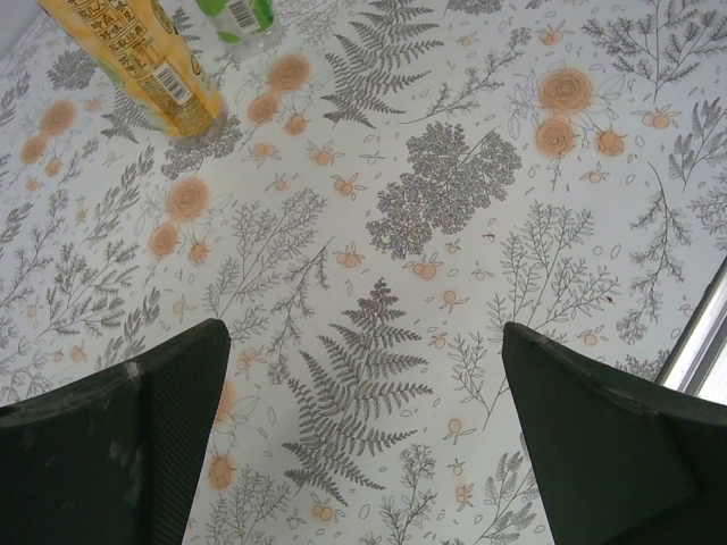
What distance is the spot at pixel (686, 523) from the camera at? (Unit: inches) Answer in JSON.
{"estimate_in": 2.6}
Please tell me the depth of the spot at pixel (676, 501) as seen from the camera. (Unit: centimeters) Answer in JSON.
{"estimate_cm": 6.4}
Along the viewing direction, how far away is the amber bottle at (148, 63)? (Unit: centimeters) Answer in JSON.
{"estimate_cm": 31.1}
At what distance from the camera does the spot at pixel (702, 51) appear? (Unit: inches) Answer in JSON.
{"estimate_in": 13.0}
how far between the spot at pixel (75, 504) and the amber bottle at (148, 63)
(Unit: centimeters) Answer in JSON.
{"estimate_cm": 31.9}
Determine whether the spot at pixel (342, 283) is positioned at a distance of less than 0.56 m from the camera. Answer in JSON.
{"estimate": true}
